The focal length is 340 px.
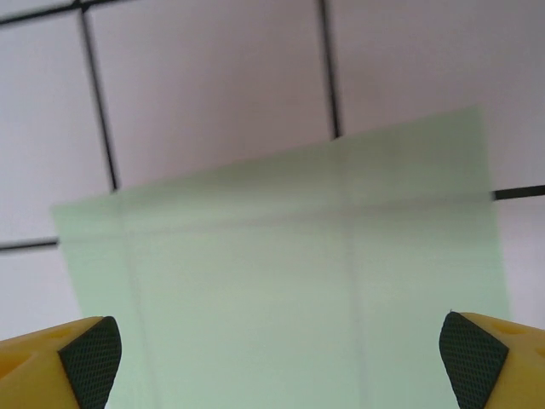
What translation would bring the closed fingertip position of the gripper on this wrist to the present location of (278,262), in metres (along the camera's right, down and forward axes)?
(0.001, -0.011, 0.054)

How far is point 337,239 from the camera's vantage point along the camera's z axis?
142 mm

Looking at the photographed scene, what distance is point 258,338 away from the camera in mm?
153

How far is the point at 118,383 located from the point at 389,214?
0.154 meters

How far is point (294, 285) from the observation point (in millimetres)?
147

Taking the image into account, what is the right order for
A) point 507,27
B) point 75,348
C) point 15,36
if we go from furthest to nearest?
point 15,36 > point 507,27 > point 75,348

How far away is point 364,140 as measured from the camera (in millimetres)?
135

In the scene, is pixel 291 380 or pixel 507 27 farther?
pixel 291 380

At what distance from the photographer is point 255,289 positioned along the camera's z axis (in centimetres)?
15.0

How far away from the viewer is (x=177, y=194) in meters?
0.148

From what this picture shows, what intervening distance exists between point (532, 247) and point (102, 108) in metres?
0.188

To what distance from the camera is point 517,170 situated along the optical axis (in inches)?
5.08

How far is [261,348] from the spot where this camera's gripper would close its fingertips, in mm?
68

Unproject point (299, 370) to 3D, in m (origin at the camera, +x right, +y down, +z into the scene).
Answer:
(0.012, 0.074, 0.153)

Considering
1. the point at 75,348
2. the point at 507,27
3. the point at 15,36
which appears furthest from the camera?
the point at 15,36

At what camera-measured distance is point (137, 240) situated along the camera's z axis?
6.06 inches

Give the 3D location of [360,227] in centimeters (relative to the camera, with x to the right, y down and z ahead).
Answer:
(3.7, 0.8, 14.0)

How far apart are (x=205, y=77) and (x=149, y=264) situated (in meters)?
0.087

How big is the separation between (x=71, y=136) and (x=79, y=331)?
0.340ft

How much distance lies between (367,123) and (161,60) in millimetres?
89

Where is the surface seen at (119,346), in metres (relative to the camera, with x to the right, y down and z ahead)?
(-0.043, 0.039, 0.095)

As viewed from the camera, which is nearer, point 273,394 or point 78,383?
point 78,383

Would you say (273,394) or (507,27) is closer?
(507,27)

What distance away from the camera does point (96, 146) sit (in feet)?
0.491

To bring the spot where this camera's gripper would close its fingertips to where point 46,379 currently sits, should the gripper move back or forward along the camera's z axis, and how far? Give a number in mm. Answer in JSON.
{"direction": "back", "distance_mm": 27}

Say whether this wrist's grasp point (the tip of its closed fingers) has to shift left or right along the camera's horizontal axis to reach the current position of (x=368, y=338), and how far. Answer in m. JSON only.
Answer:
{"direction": "right", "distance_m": 0.040}

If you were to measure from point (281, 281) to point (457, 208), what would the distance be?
0.079m
